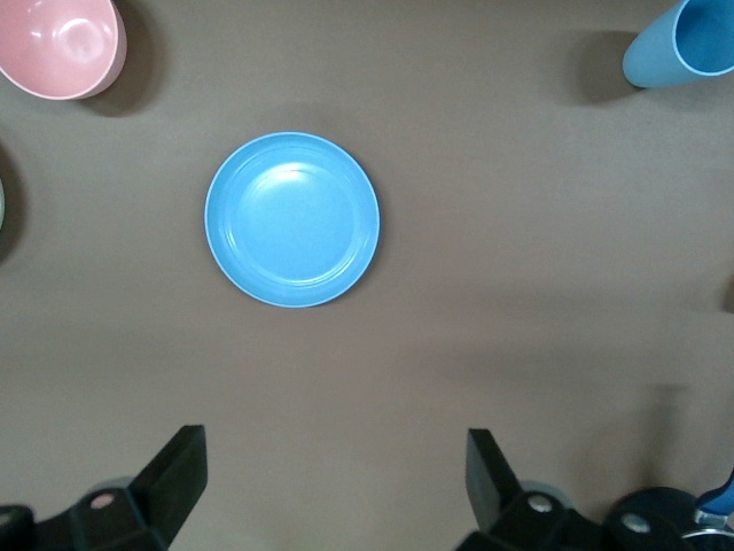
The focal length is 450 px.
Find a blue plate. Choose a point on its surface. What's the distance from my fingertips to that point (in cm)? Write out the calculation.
Where the fingertips would meet: pixel (340, 438), depth ≈ 16.4 cm
Blue plate: pixel (291, 215), depth ≈ 52.1 cm
Ahead = object depth - fingertip depth = 52.1 - 16.4 = 35.7 cm
Right of the fingertips ≈ -8.1 cm
Down from the fingertips ≈ -13.2 cm
Straight-line distance = sqrt(ahead^2 + right^2 + down^2) = sqrt(35.7^2 + (-8.1)^2 + (-13.2)^2) = 38.9 cm
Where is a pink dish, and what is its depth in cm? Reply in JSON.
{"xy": [62, 46], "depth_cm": 47.9}
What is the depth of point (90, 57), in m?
0.481
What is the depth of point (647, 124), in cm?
50.4
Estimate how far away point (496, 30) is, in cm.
48.6
